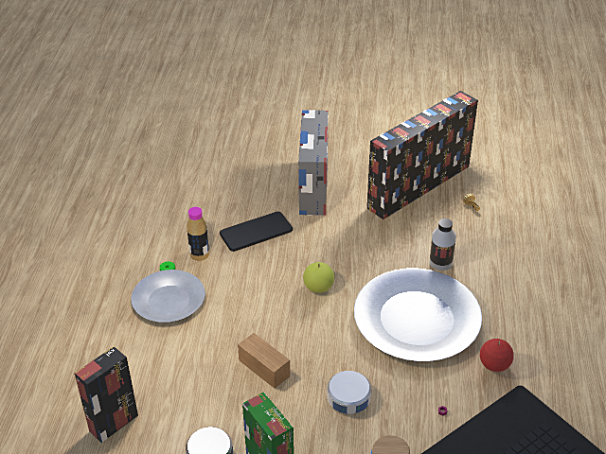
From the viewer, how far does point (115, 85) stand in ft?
8.784

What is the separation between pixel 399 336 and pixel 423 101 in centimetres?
87.5

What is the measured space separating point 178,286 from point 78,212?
1.208 feet

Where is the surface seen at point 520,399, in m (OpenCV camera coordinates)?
(0.417, 0.332, 1.821)

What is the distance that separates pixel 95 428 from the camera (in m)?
1.750

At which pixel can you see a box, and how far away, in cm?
(313, 163), 214.7 cm

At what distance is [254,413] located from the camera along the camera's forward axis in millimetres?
1595

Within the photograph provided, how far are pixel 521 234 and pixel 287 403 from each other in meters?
0.724

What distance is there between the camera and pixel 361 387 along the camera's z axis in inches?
71.55

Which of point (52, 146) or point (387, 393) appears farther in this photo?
point (52, 146)

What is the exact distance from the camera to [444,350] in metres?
1.913

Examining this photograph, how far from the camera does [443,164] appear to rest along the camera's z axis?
2.294 m

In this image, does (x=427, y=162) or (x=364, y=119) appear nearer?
(x=427, y=162)

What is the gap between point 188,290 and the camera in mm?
2056

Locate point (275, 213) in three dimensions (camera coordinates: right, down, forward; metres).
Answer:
(-0.066, -0.032, 2.244)

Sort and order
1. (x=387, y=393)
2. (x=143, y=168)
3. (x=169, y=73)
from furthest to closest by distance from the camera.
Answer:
(x=169, y=73)
(x=143, y=168)
(x=387, y=393)

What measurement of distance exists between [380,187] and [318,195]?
0.474 feet

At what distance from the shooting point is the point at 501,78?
105.87 inches
